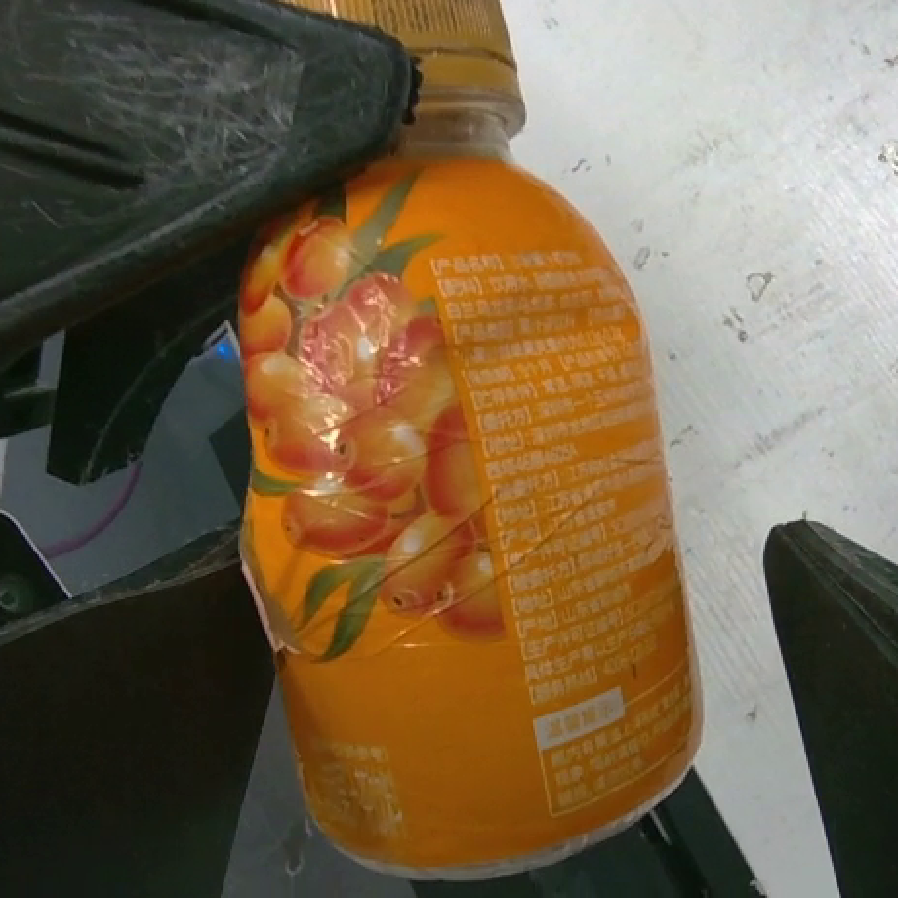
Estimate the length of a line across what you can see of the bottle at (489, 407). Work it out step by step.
True span ≈ 5.3 cm
Edge pixels: (255, 443), (651, 383)
Apparent span = √((651 - 255)² + (443 - 383)²) = 401 px
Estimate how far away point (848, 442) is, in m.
0.373
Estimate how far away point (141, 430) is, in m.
0.187
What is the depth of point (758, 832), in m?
0.377
